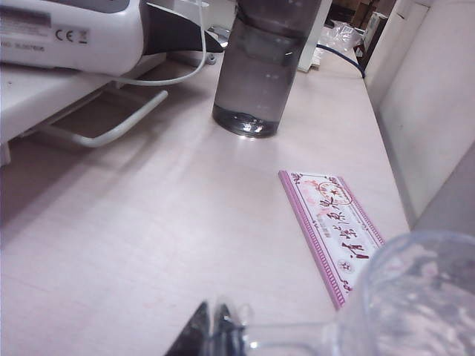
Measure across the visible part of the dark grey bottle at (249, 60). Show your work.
True size ≈ 6.8 cm
Opposite edges: (224, 54), (296, 71)
Size in the image = √((296 − 224)² + (71 − 54)²) = 74 px
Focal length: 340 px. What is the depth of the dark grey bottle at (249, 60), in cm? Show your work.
Depth = focal length × true size / size in the image = 340 × 6.8 / 74 = 31.2 cm
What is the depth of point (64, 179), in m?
0.214
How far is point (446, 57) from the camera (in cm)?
38.7
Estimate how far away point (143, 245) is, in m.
0.188
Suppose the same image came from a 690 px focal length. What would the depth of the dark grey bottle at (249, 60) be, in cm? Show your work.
Depth = focal length × true size / size in the image = 690 × 6.8 / 74 = 63.4 cm
